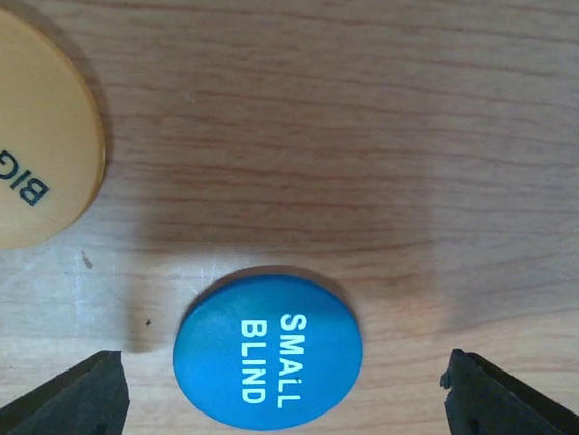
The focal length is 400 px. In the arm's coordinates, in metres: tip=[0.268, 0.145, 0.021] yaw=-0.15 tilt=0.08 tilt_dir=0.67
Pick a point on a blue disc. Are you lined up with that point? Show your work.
Blue disc: pixel (268, 356)
Going straight down, the gripper lands at: (285, 352)
Offset right in the image ~ -0.004 m
Offset up in the image ~ -0.001 m
Image right, in the arm's axes = (cos(yaw), sin(yaw)) = (cos(-0.15), sin(-0.15)) = (0.989, -0.149)
Image up, in the arm's axes = (-sin(yaw), cos(yaw)) = (0.149, 0.989)
Move = offset right * image right + offset up * image up = -0.004 * (0.989, -0.149) + (-0.001) * (0.149, 0.989) = (-0.004, 0.000) m
Target = tip + move = (0.268, 0.145) + (-0.004, 0.000) = (0.264, 0.145) m
Length of the move = sqrt((-0.004)**2 + 0.000**2) = 0.004 m
Lined up (within 0.02 m)? 0.004 < 0.02, so yes
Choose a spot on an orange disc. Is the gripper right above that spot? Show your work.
Orange disc: pixel (30, 149)
Going straight down, the gripper lands at: (285, 352)
Offset right in the image ~ -0.050 m
Offset up in the image ~ 0.052 m
Image right, in the arm's axes = (cos(yaw), sin(yaw)) = (cos(-0.15), sin(-0.15)) = (0.989, -0.149)
Image up, in the arm's axes = (-sin(yaw), cos(yaw)) = (0.149, 0.989)
Move = offset right * image right + offset up * image up = -0.050 * (0.989, -0.149) + 0.052 * (0.149, 0.989) = (-0.042, 0.059) m
Target = tip + move = (0.268, 0.145) + (-0.042, 0.059) = (0.226, 0.204) m
Length of the move = sqrt((-0.042)**2 + 0.059**2) = 0.072 m
Lined up (within 0.02 m)? 0.072 >= 0.02, so no
